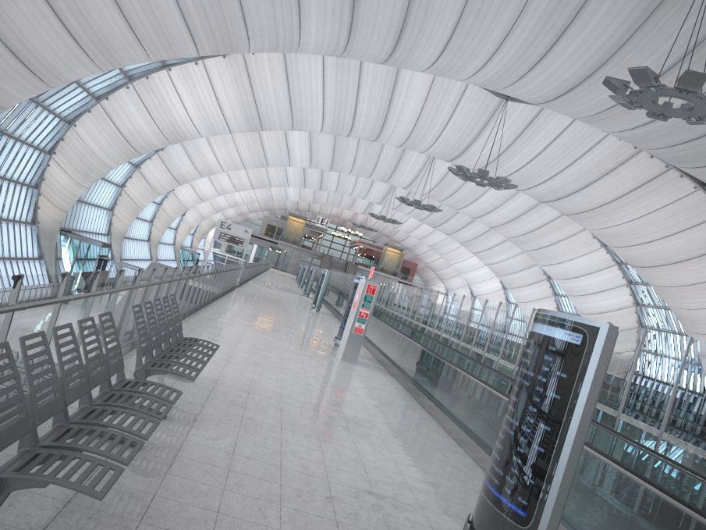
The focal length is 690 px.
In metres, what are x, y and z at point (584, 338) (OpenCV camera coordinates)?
(1.43, 0.45, 4.31)

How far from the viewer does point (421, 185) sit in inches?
2525

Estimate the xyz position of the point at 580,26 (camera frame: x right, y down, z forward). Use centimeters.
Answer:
(801, -840, 2474)

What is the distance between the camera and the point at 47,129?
128ft

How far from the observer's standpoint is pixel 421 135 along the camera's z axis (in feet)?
148

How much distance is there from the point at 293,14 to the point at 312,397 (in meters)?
20.2

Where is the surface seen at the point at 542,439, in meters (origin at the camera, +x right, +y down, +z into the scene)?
(1.19, 1.09, 4.37)

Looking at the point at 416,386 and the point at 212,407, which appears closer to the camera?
the point at 212,407

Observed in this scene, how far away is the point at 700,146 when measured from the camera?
29.5 metres

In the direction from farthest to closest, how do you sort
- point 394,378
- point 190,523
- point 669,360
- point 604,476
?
point 394,378 → point 669,360 → point 604,476 → point 190,523

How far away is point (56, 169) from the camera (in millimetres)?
42263

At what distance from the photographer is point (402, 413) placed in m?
10.5

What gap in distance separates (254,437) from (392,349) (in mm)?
10187

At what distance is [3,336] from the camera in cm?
444

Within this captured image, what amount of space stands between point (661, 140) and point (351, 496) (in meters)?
29.5

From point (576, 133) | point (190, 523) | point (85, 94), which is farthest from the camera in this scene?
point (576, 133)

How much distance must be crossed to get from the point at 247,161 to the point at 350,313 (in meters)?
49.1

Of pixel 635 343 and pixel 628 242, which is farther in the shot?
pixel 628 242

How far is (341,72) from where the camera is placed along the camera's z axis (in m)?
40.0

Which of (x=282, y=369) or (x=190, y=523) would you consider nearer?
(x=190, y=523)

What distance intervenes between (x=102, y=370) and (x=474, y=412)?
19.5 feet

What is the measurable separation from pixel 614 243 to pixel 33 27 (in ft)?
130

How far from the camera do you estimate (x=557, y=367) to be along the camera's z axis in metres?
4.43
